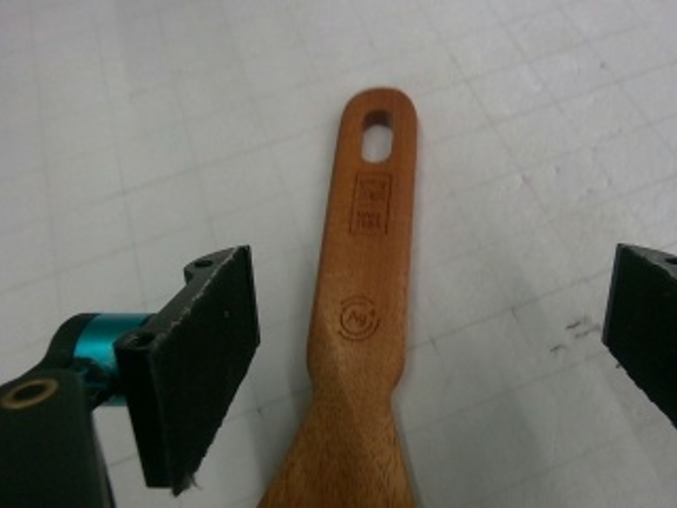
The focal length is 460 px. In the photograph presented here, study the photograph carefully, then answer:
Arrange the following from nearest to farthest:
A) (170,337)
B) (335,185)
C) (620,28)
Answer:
(170,337) < (335,185) < (620,28)

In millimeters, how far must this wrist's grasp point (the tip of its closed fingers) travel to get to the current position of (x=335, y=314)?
24

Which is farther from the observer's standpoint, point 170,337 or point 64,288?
point 64,288

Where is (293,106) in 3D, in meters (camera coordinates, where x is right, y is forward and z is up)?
(-0.015, 0.159, 0.050)

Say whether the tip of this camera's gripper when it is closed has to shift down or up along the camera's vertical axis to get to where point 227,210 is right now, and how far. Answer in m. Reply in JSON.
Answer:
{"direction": "up", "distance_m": 0.020}

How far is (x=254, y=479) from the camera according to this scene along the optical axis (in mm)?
114

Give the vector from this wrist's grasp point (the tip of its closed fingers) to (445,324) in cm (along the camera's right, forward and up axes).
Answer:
(0.9, 1.2, -1.3)

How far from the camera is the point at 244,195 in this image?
5.78 inches

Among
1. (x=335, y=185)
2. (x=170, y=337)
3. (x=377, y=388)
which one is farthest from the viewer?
(x=335, y=185)

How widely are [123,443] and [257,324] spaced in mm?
51

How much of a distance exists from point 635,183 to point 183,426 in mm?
138

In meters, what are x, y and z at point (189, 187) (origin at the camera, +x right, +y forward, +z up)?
(-0.047, 0.151, 0.021)

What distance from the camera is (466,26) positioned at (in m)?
0.165

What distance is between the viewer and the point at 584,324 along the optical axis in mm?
118

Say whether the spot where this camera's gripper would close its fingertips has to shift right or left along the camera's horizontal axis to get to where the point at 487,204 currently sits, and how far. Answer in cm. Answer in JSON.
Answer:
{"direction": "right", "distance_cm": 2.5}

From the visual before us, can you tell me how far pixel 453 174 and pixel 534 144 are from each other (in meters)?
0.029

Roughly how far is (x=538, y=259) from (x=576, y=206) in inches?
0.86

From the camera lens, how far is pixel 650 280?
0.245 ft

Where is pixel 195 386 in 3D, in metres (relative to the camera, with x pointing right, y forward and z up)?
(-0.022, 0.075, -0.021)

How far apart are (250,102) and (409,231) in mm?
76

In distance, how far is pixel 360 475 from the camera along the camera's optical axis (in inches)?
4.10

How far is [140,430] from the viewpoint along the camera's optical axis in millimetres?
67

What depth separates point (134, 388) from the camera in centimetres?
6.5

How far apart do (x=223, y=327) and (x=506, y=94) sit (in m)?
0.122

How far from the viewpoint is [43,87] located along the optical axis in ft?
0.576

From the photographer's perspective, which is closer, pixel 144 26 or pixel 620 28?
pixel 620 28
